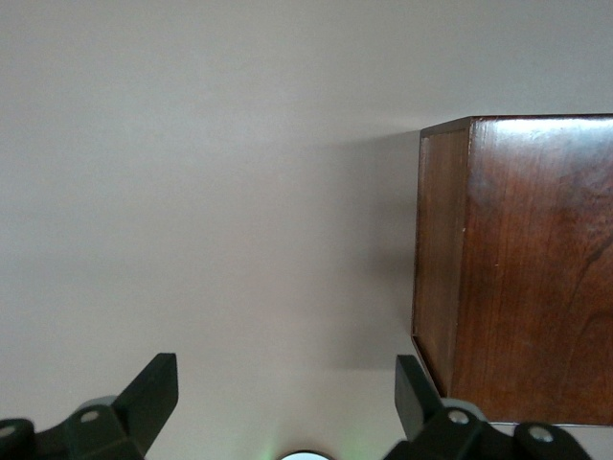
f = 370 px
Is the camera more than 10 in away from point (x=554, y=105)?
Yes
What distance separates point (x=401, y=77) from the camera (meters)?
0.552 m
